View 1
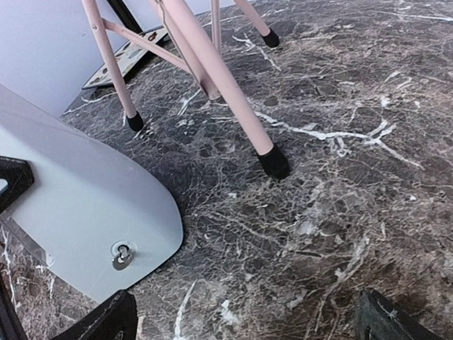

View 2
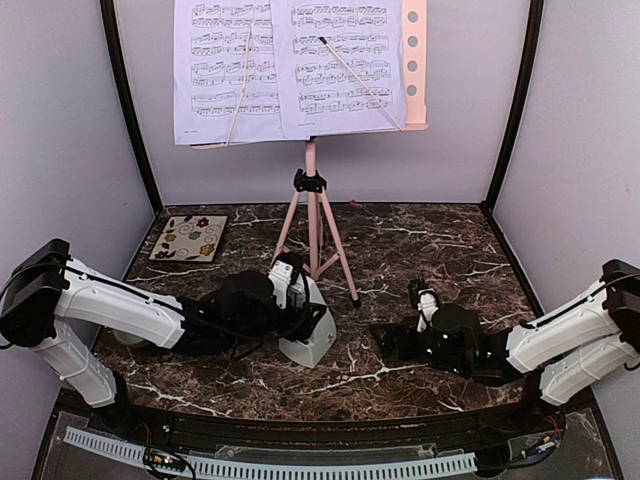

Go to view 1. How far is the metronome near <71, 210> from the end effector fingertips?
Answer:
~5.2 in
